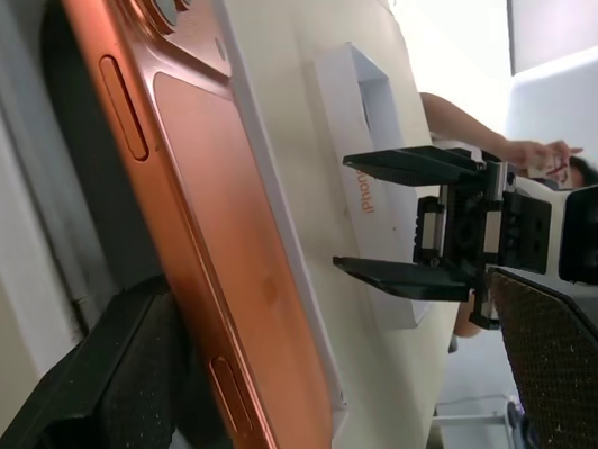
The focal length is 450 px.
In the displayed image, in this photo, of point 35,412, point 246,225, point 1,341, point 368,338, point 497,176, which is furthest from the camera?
point 368,338

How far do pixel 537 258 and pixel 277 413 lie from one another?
167 millimetres

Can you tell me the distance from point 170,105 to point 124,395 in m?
0.052

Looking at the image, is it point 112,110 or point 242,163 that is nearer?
point 112,110

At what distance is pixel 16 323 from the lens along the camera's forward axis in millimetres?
82

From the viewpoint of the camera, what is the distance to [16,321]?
82 mm

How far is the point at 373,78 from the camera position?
353 mm

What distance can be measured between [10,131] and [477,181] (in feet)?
0.640

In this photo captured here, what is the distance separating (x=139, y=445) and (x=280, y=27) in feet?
0.785

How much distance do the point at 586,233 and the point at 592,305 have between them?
0.470 ft

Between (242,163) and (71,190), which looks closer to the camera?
(71,190)

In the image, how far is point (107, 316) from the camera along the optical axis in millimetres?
73

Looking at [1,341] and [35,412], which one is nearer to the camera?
[35,412]

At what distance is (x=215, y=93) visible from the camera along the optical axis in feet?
0.395

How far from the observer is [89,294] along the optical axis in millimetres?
91

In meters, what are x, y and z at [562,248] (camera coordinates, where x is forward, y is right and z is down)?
(0.203, 0.122, 0.011)

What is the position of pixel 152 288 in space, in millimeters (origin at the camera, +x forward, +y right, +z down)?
(80, -26, 12)

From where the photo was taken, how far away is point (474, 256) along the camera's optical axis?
8.50 inches

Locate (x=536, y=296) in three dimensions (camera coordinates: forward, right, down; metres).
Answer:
(0.079, 0.043, 0.013)

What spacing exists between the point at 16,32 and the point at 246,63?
12.7 centimetres

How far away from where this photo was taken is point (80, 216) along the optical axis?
93mm

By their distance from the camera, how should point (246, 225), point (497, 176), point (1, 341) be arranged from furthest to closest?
point (497, 176) → point (246, 225) → point (1, 341)

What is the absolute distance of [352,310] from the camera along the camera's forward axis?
260 mm
